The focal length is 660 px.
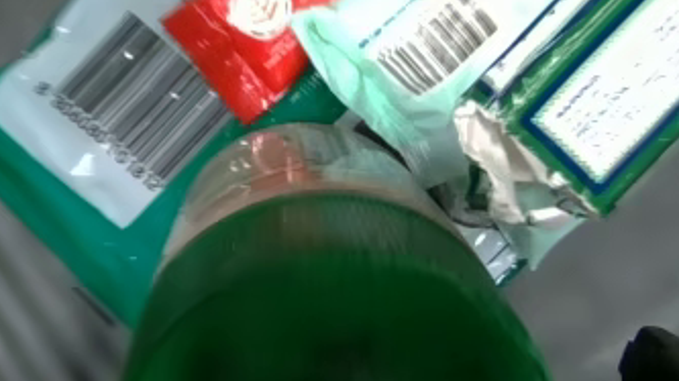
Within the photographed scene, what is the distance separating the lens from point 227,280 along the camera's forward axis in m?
0.090

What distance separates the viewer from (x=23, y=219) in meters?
0.166

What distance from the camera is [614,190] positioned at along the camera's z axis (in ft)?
0.396

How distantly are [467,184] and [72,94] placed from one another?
99 millimetres

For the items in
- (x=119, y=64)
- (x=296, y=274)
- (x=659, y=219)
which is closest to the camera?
(x=296, y=274)

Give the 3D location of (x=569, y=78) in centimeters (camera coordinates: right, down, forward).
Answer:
(3.9, -1.9, 11.6)

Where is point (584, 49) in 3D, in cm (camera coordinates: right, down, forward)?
(4.2, -2.4, 11.6)

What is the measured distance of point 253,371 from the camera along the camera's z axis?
9.1 cm

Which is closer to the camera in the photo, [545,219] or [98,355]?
[545,219]

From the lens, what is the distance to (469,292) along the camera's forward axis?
9.2 centimetres

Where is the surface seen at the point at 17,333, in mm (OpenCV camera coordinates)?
(-93, 41, 187)

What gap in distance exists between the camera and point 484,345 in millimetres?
93

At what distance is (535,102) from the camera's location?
11.7 centimetres

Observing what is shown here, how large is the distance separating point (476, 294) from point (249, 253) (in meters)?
0.031

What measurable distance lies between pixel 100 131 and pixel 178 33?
3.2 cm

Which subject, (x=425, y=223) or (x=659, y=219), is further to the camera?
(x=659, y=219)

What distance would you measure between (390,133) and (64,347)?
11.3 centimetres

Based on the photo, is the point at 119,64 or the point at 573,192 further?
the point at 119,64

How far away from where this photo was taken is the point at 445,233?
0.110 metres

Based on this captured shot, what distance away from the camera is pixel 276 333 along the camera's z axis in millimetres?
90

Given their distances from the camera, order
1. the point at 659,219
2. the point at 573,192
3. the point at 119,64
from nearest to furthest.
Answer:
the point at 573,192 → the point at 119,64 → the point at 659,219

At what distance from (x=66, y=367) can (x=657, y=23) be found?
0.173 metres
